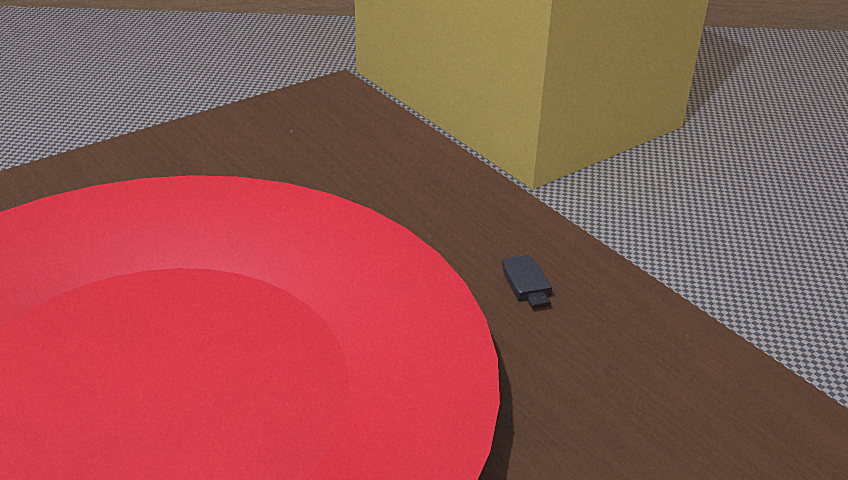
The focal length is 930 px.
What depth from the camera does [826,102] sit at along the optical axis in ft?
8.150

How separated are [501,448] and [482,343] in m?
0.038

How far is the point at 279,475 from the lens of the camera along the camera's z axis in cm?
29.5

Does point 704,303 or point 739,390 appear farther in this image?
point 704,303

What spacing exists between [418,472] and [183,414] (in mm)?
86

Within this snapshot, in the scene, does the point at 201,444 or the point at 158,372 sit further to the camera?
the point at 158,372

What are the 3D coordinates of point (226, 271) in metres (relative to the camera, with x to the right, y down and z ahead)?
(-0.081, 0.013, 0.379)

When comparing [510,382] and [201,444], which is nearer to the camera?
[201,444]

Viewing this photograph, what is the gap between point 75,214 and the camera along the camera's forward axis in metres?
0.393

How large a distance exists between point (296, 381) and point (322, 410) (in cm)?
1.7

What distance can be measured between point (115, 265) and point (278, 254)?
6.6cm

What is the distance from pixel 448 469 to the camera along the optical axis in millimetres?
285

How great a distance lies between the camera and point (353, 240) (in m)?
0.382

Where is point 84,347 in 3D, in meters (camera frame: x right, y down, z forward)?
(-0.125, 0.040, 0.341)

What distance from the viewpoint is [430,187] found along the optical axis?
44.0 cm

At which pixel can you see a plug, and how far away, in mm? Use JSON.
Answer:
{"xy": [527, 281], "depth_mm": 375}

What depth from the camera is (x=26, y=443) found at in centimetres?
30.4

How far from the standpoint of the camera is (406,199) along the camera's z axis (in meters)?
0.431
